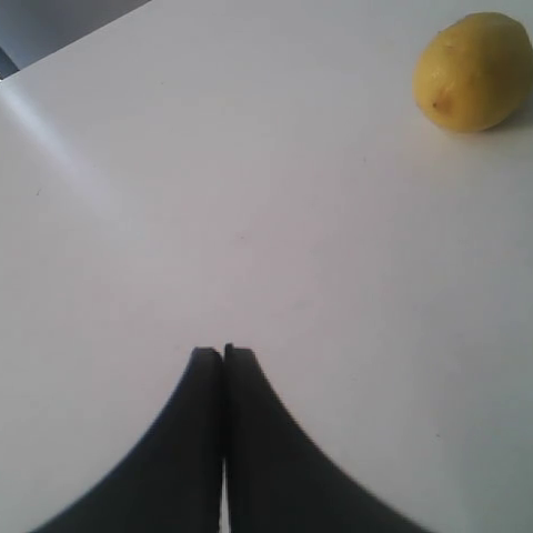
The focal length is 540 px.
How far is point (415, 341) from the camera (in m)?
0.24
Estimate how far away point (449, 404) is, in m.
0.21
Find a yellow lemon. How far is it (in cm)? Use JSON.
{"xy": [474, 72], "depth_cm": 26.7}
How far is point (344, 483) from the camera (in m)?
0.07
